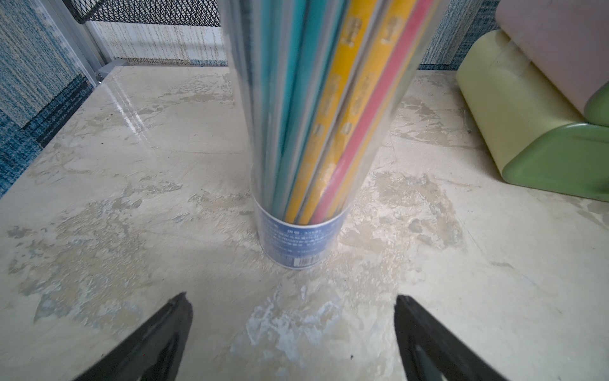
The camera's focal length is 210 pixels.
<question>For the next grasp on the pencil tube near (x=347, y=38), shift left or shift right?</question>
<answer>right</answer>
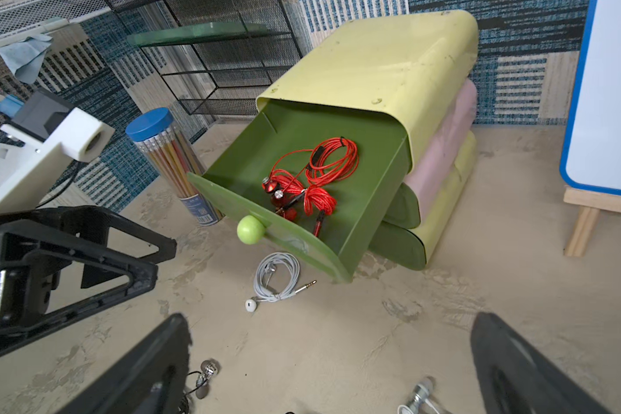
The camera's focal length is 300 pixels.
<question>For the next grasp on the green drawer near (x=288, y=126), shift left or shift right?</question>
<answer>left</answer>
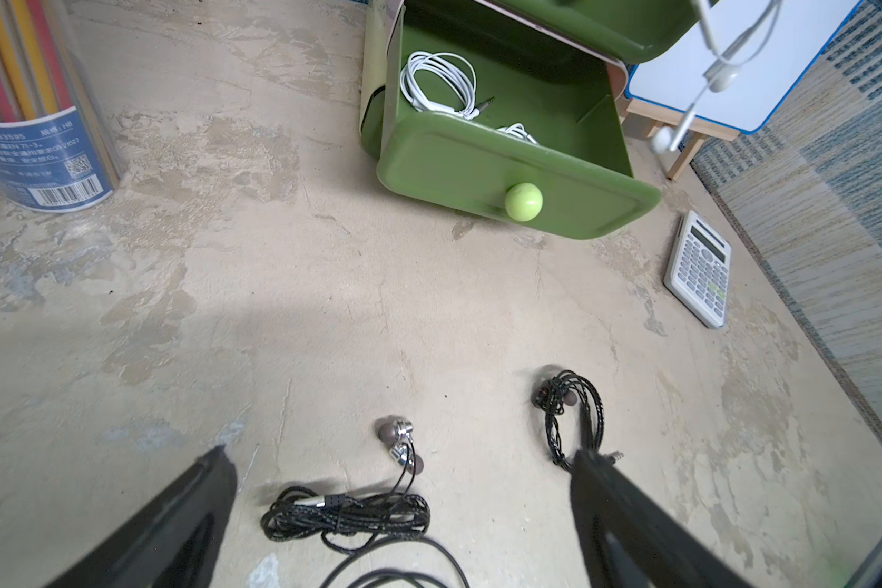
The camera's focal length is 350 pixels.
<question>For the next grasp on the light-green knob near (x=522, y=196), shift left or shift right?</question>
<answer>right</answer>
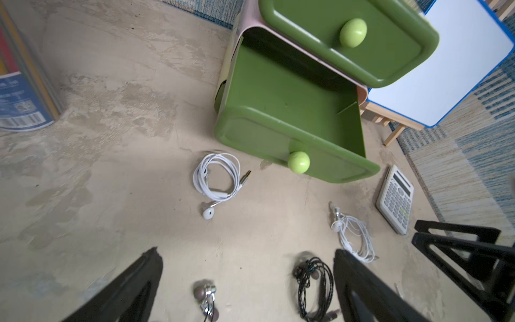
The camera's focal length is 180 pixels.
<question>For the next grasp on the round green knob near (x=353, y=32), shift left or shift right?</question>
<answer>right</answer>
